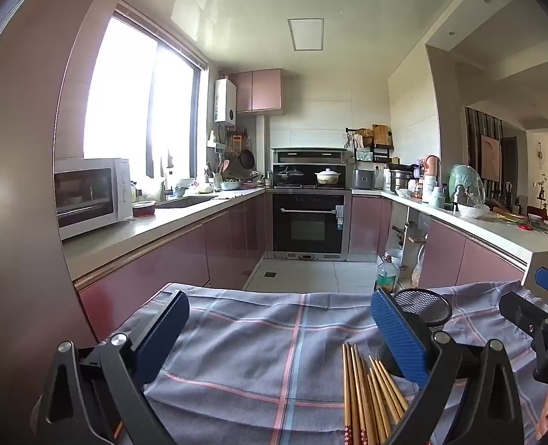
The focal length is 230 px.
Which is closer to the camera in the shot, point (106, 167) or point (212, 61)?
point (106, 167)

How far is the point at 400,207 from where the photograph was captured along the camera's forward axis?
1.772 metres

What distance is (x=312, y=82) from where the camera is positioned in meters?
2.574

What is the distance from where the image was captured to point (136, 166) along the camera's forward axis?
4.636ft

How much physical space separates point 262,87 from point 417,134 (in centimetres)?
187.9

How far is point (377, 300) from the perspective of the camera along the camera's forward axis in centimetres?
10.3

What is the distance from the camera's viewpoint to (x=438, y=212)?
1027 mm

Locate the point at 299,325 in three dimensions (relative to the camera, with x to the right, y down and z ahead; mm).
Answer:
(43, 176, 356)

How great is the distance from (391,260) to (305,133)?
1916mm

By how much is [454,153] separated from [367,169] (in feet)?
4.352

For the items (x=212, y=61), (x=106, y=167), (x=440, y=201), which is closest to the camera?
(x=106, y=167)

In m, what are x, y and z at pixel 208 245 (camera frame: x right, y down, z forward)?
(-0.337, 0.117, 1.131)

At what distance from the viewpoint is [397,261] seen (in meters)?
1.717

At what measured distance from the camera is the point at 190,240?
93.6 cm

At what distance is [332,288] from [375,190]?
121.8 centimetres

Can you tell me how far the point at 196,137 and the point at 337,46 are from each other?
1795 mm

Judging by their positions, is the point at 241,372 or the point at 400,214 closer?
the point at 241,372

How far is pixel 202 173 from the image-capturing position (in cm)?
226.4

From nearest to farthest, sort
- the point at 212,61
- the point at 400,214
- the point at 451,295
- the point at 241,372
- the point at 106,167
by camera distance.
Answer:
1. the point at 241,372
2. the point at 451,295
3. the point at 106,167
4. the point at 400,214
5. the point at 212,61

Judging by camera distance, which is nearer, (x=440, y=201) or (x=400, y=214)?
(x=440, y=201)

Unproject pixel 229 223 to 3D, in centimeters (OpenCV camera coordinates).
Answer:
(-28.6, 0.3, 144.8)

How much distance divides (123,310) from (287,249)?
6.953ft

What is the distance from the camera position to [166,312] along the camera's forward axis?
0.085 meters
